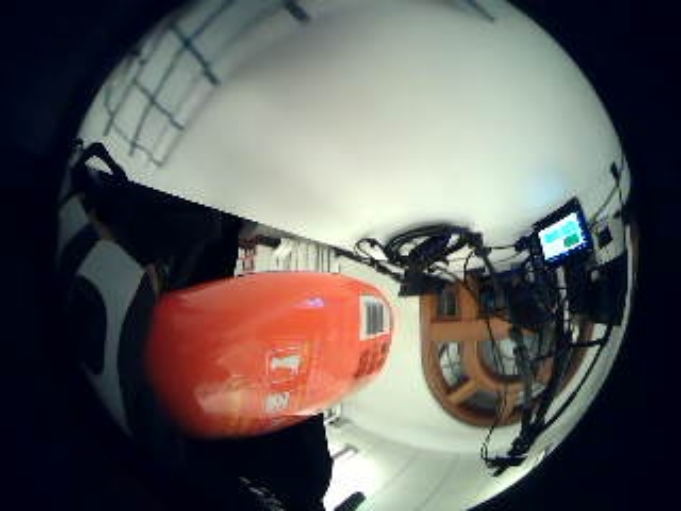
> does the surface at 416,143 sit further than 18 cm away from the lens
no
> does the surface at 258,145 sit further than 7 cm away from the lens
yes
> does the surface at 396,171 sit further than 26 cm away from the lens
no
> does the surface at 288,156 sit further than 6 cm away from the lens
yes
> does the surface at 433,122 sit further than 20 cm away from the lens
no
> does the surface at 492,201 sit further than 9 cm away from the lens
yes
